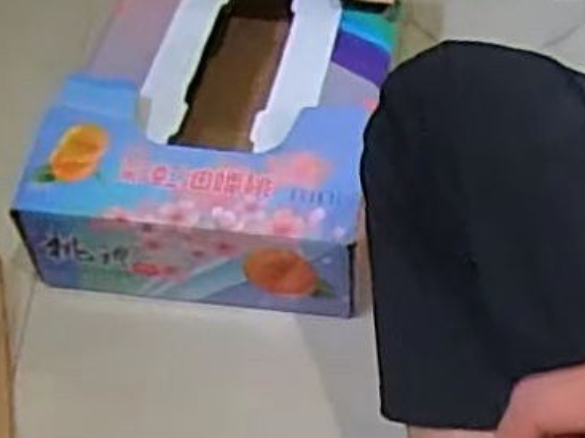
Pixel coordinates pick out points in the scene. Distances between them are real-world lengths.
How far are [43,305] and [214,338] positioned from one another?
0.423ft

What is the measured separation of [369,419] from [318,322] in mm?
95

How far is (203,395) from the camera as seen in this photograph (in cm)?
75.1

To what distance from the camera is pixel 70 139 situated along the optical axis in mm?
763

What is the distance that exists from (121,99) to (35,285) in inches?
6.22

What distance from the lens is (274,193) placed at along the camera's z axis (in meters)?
0.73

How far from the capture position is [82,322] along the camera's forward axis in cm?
78.0

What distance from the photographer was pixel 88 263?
0.78 meters

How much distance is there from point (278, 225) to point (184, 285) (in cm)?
10.5

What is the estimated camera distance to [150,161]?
75.2 cm

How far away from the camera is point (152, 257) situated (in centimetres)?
75.8

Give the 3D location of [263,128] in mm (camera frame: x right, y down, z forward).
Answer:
(-21, -75, 813)

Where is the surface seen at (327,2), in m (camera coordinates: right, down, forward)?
(0.033, -0.194, 0.875)

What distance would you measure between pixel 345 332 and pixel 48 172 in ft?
0.81

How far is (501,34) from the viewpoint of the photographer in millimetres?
1027

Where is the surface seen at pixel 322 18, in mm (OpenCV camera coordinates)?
(28, -177, 864)

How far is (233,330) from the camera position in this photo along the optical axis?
0.77 metres

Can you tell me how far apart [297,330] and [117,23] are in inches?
13.63
